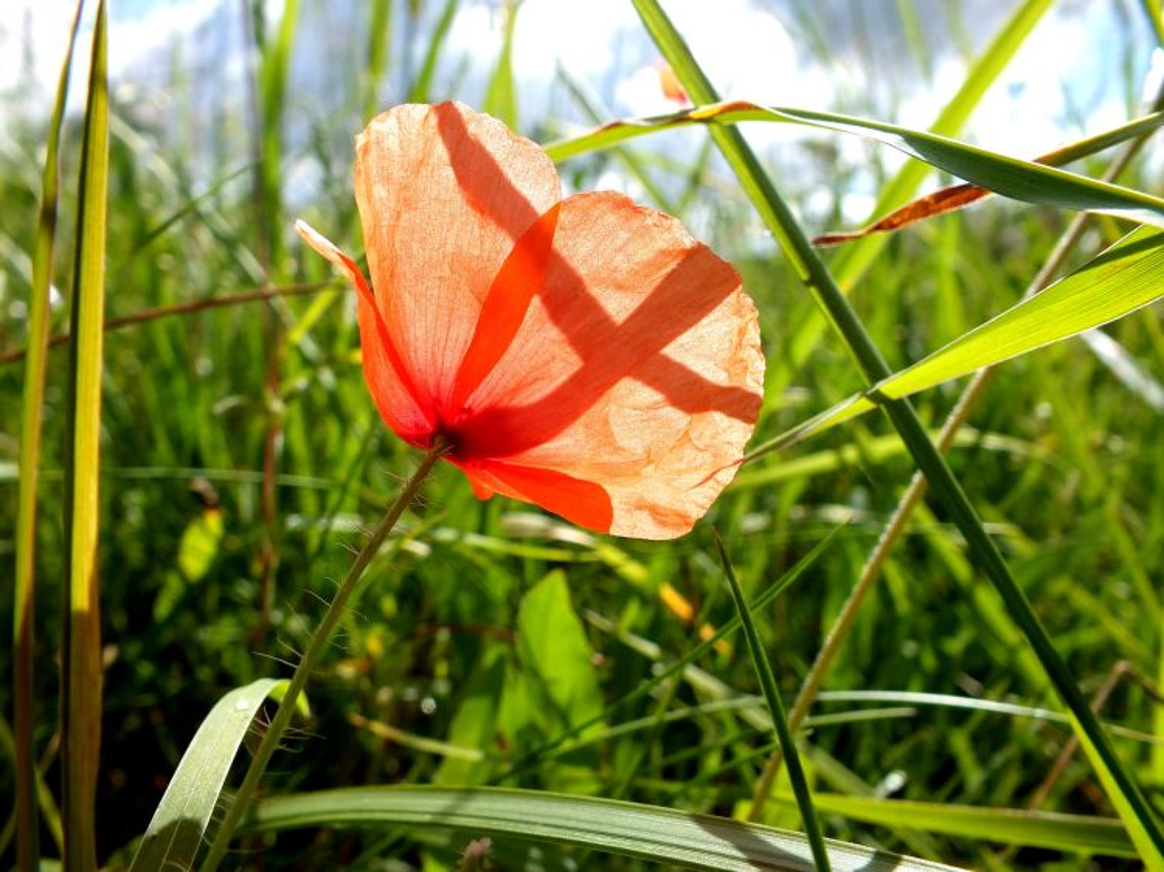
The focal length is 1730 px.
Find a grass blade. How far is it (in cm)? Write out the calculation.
Position in the image: (575, 824)
Opposite edges: (258, 806), (947, 868)
Span in pixels = √((947 − 258)² + (868 − 806)²) = 692 px
True span ≈ 8.6 cm
Distance from the camera = focal length × true span ÷ span in pixels = 1730 × 8.6 ÷ 692 = 21.5 cm
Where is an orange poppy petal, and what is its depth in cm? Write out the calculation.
Position in the image: (629, 370)
Opposite edges: (626, 534), (629, 202)
Span in pixels = √((629 − 626)² + (534 − 202)²) = 332 px
True span ≈ 4.2 cm
Distance from the camera = focal length × true span ÷ span in pixels = 1730 × 4.2 ÷ 332 = 21.9 cm
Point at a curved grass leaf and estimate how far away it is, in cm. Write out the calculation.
Position in the image: (986, 824)
Opposite edges: (778, 796), (1135, 849)
Span in pixels = √((1135 − 778)² + (849 − 796)²) = 361 px
True span ≈ 5.5 cm
Distance from the camera = focal length × true span ÷ span in pixels = 1730 × 5.5 ÷ 361 = 26.4 cm
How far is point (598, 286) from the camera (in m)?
0.216
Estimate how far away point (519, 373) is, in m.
0.221
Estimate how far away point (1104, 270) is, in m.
0.214
